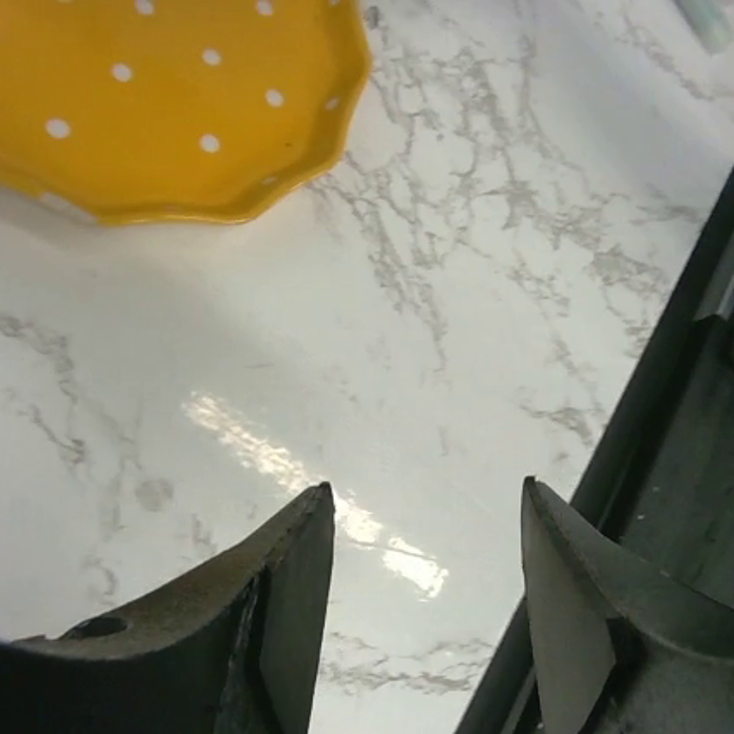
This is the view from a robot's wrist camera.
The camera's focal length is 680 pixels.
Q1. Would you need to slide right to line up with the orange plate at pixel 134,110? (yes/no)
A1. No

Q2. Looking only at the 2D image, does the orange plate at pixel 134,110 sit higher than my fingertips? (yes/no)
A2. Yes

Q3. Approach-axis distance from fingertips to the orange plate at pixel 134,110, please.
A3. ~0.169 m

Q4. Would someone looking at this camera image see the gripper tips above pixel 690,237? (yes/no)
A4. No

